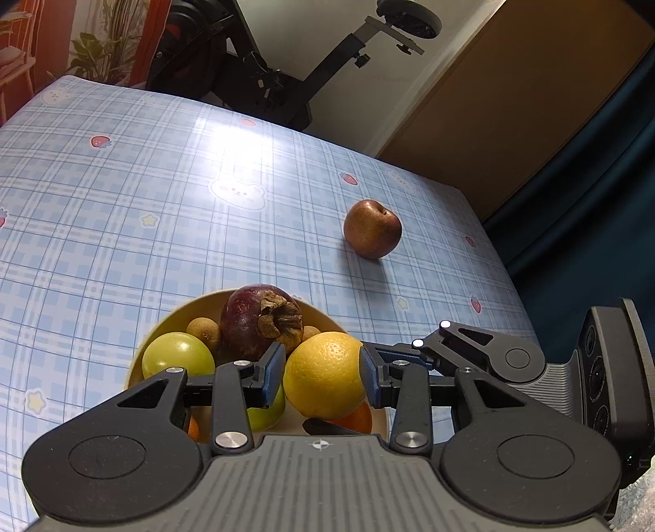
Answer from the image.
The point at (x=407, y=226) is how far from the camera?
The camera is 0.427m from the point at (x=407, y=226).

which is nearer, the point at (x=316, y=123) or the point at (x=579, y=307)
It's the point at (x=579, y=307).

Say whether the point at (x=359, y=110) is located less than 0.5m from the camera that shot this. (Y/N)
N

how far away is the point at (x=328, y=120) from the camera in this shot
The depth is 1.188m.

